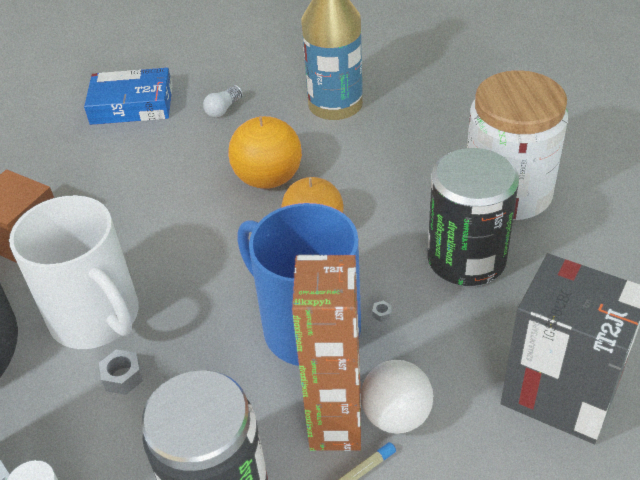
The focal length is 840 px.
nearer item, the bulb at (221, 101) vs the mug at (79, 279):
mug
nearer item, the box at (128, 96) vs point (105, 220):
point (105, 220)
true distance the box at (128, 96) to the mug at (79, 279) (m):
0.343
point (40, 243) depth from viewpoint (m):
0.738
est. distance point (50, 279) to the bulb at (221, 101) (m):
0.351
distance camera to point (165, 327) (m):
0.757
